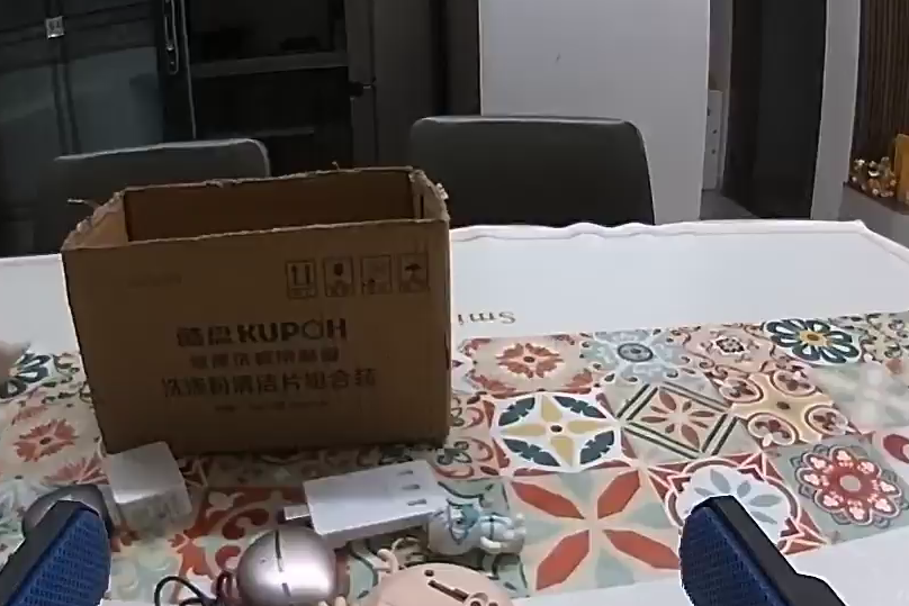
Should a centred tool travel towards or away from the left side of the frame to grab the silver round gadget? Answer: Towards
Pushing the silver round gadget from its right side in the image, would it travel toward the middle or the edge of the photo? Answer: The edge
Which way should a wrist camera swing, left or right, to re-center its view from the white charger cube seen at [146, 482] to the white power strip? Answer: Right
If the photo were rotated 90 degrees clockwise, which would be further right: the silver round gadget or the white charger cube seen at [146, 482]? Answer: The white charger cube
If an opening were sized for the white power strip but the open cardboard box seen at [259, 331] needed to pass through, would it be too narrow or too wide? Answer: Too narrow
